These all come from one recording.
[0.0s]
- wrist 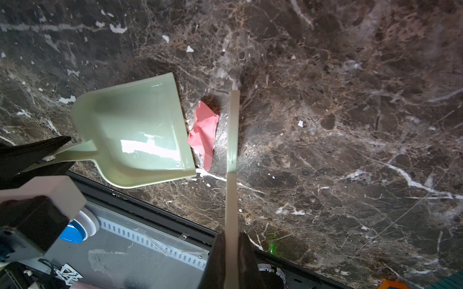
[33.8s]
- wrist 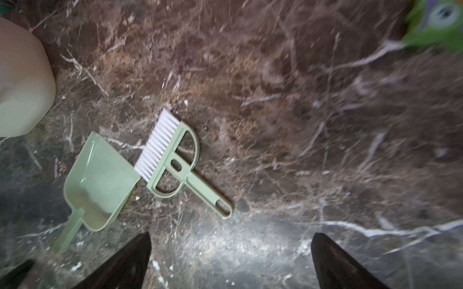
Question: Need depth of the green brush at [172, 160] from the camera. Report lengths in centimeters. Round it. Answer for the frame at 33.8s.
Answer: 24 cm.

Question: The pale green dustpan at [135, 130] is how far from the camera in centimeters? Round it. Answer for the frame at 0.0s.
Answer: 22 cm.

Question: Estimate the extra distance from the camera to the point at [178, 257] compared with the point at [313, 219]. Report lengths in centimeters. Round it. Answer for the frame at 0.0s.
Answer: 11 cm.

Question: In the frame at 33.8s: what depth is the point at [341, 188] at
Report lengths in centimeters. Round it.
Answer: 17 cm.

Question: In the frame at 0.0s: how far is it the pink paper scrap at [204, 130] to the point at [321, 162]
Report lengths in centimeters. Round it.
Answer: 16 cm.

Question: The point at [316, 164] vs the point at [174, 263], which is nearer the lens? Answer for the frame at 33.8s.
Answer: The point at [316, 164].

